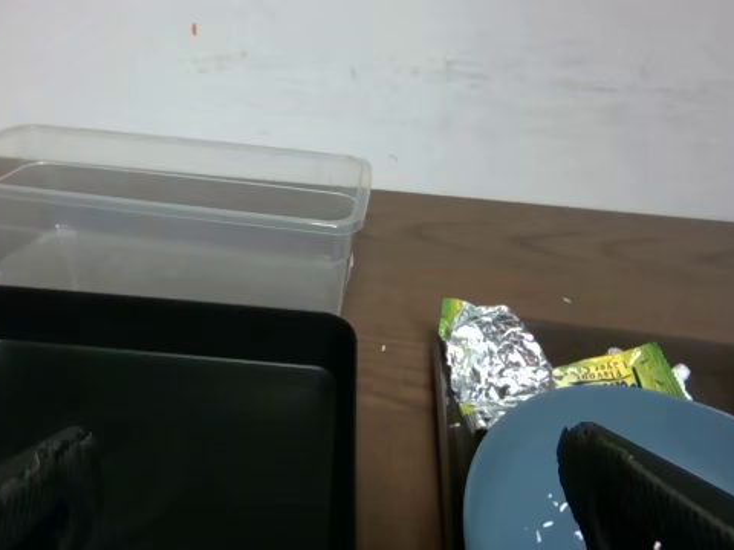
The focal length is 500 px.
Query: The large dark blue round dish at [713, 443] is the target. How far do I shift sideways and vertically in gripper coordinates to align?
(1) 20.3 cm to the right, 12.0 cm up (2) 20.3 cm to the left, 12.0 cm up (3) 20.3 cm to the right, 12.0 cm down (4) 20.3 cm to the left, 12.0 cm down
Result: (3) 20.3 cm to the right, 12.0 cm down
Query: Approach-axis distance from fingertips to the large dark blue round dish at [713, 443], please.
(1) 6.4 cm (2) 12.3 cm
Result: (2) 12.3 cm
